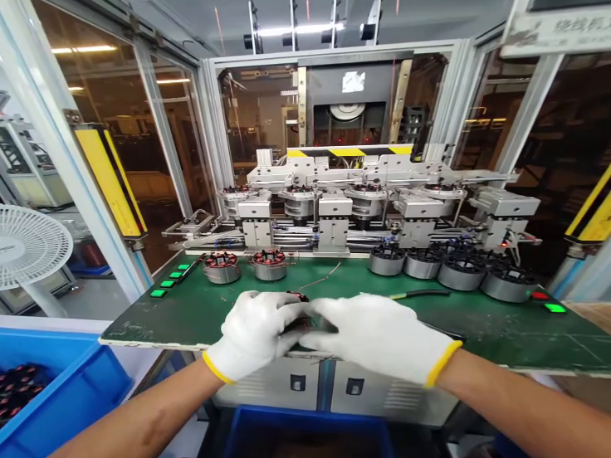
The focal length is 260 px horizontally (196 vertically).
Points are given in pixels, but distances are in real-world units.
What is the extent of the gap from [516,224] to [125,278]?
0.800 metres

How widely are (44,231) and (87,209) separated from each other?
301mm

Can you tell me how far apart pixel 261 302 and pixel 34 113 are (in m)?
0.494

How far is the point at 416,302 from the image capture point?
1.484ft

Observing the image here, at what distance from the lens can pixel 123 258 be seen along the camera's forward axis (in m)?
0.520

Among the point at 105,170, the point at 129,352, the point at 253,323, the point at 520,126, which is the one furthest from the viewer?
the point at 520,126

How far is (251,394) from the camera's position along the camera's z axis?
0.827 m

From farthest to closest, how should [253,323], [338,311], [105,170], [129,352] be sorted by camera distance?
[129,352]
[105,170]
[253,323]
[338,311]

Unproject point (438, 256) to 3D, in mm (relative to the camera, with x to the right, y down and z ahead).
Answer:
(246, 70, 515)

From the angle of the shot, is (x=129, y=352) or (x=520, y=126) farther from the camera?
(x=520, y=126)

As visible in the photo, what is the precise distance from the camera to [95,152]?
38.9cm

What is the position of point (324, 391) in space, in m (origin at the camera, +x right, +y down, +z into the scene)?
(0.053, 0.655, 0.784)

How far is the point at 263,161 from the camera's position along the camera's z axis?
0.710 metres

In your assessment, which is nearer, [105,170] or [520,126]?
[105,170]

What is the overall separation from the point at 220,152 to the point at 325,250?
853mm

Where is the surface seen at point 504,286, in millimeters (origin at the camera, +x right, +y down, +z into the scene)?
(312, 122, 445)

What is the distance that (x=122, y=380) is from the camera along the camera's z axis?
0.429 metres

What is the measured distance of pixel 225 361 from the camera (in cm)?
28.5

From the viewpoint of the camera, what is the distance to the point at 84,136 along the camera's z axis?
14.77 inches

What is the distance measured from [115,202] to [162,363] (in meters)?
0.476

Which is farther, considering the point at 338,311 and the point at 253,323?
the point at 253,323

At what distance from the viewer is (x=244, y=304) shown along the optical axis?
0.327 m

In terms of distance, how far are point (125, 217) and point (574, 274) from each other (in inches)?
33.42
